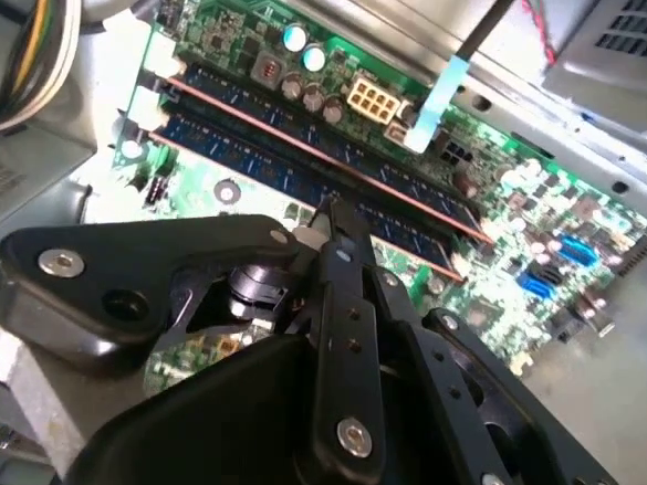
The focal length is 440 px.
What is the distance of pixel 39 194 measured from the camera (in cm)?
15.6

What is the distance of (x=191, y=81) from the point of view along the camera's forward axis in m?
0.150

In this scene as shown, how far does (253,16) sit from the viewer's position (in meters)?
0.162

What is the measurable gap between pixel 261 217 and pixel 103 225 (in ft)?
0.144

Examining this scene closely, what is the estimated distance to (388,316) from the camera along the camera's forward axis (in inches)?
4.11

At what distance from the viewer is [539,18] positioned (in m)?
0.175

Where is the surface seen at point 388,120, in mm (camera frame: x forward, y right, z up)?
(168, 25, 47)

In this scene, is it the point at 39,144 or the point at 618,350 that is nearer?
the point at 39,144

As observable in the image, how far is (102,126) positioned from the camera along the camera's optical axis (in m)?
0.191

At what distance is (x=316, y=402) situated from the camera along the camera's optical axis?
0.065 metres

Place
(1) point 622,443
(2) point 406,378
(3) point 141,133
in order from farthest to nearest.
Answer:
(1) point 622,443 > (3) point 141,133 > (2) point 406,378

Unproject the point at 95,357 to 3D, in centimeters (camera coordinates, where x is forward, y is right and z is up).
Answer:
(6.3, -3.3, -1.7)

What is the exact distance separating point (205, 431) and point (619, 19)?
18.7 centimetres

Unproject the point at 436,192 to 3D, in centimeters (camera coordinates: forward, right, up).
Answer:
(18.8, 4.9, 2.1)

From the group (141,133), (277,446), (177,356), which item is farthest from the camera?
(177,356)

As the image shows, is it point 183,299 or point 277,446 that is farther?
point 183,299

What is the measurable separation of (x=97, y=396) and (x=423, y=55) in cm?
17.1

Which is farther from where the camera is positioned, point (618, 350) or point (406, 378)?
point (618, 350)

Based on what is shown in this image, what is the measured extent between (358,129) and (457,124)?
0.042m

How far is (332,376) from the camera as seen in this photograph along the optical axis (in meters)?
0.072

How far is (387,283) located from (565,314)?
158 mm

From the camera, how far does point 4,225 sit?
140mm
